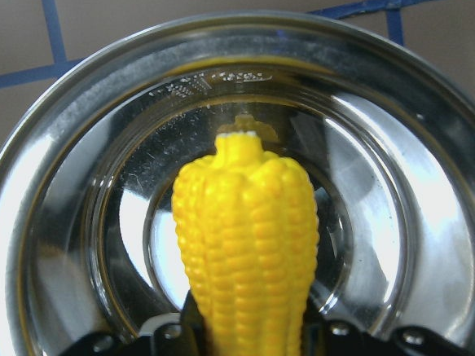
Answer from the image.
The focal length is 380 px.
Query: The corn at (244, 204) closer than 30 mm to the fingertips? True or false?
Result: False.
